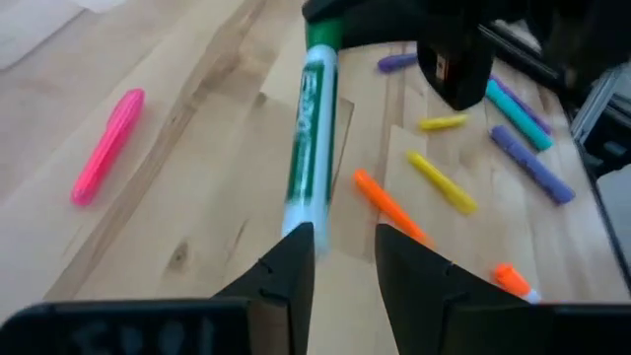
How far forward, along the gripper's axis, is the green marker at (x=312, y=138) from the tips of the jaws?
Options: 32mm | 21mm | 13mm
32mm
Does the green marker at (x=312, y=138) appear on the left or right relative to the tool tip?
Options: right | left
left
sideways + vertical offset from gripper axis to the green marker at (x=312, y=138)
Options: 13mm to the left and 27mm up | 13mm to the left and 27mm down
13mm to the left and 27mm up
